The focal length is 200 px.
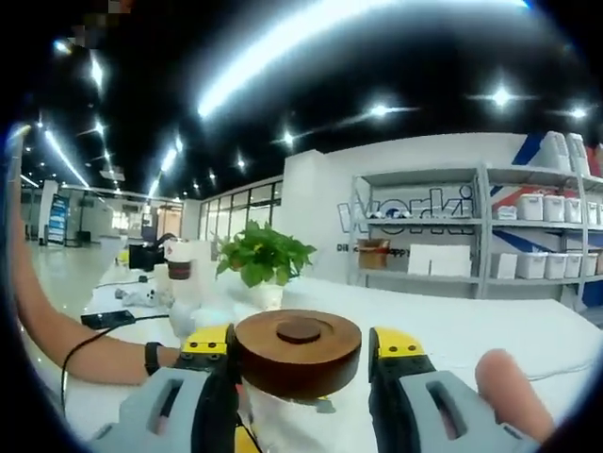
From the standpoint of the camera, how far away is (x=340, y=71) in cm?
171.1

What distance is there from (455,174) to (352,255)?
5.162 feet

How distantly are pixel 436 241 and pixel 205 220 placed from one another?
706.5 cm

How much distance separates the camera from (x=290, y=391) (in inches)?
2.72

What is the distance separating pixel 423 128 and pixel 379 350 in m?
3.129

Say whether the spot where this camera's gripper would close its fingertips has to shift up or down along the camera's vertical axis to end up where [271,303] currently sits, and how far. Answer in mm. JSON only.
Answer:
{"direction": "down", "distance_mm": 167}

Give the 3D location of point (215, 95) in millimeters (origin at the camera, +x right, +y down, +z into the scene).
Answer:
(-1217, -1759, 1931)

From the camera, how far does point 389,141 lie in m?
2.593

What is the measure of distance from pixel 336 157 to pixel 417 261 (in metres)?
2.167

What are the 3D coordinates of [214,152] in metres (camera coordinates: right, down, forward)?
(-1.980, -1.655, 3.595)

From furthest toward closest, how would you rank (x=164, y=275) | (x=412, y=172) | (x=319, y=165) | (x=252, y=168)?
(x=252, y=168) > (x=319, y=165) > (x=412, y=172) > (x=164, y=275)

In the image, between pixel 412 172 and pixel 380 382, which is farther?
pixel 412 172

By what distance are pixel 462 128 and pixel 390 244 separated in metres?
2.000

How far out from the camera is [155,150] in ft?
10.167

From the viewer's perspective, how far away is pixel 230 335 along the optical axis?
0.286 ft

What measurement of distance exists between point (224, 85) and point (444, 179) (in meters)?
2.842

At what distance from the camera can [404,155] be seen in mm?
2411

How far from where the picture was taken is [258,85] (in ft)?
6.349

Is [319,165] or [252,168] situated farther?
[252,168]

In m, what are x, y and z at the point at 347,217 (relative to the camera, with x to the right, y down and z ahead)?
(0.571, -0.217, 2.980)

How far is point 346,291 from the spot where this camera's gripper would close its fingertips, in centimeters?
88.5

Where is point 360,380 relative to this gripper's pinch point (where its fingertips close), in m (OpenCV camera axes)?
(0.075, 0.196, 0.134)

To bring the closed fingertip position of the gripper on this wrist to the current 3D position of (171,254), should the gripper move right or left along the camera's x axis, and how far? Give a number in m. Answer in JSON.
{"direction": "left", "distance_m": 0.379}

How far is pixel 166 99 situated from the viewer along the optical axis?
1.760 m

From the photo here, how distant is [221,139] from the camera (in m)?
3.149

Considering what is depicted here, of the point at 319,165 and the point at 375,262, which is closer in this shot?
the point at 375,262

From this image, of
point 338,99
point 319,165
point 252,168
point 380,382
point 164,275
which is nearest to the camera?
point 380,382
